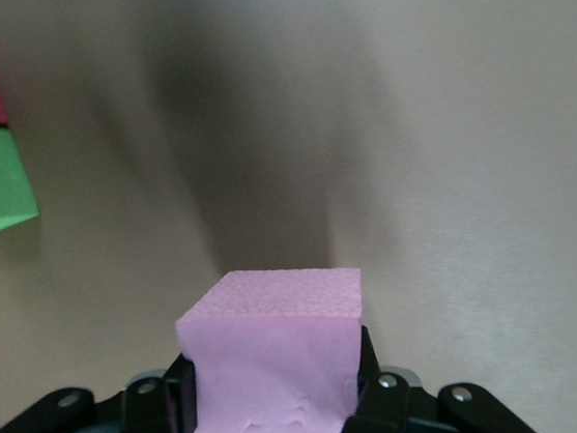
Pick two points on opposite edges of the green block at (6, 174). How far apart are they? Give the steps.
Actual size ≈ 6.3 cm
Edge pixels: (6, 130), (6, 226)
Size in pixels = 226 − 130 = 96 px
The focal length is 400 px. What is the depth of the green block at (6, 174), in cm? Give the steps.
Distance = focal length × actual size / size in pixels = 400 × 6.3 / 96 = 26.2 cm
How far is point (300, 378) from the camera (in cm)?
12.3
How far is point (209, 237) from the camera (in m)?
0.248
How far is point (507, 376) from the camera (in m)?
0.227
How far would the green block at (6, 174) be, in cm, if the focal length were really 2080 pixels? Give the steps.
Distance = focal length × actual size / size in pixels = 2080 × 6.3 / 96 = 136.5 cm
